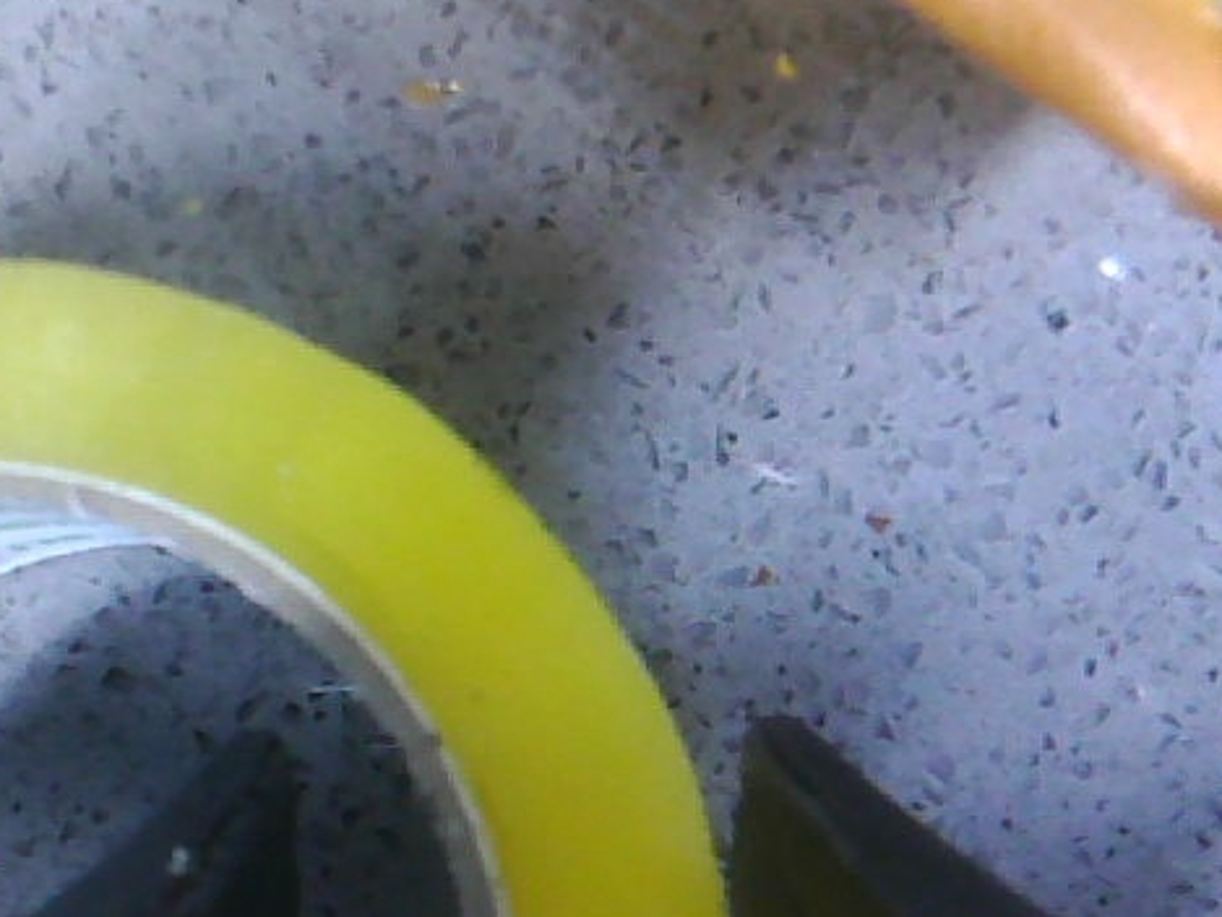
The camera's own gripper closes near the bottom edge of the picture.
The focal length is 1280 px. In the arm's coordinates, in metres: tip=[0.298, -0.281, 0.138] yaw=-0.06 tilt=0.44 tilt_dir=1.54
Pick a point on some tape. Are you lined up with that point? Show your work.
Tape: at (353, 488)
Where the gripper would land: (502, 878)
Offset right in the picture ≈ -0.012 m
Offset up in the picture ≈ 0.032 m
Picture right, in the arm's axes = (cos(yaw), sin(yaw)) = (cos(-0.06), sin(-0.06)) = (0.998, -0.060)
Picture up, in the arm's axes = (-sin(yaw), cos(yaw)) = (0.060, 0.998)
Move = offset right * picture right + offset up * picture up = -0.012 * (0.998, -0.060) + 0.032 * (0.060, 0.998) = (-0.010, 0.033) m
Target = tip + move = (0.298, -0.281) + (-0.010, 0.033) = (0.288, -0.248) m
Length of the move = sqrt((-0.010)^2 + 0.033^2) = 0.034 m
Lined up (within 0.02 m)? 0.034 >= 0.02, so no
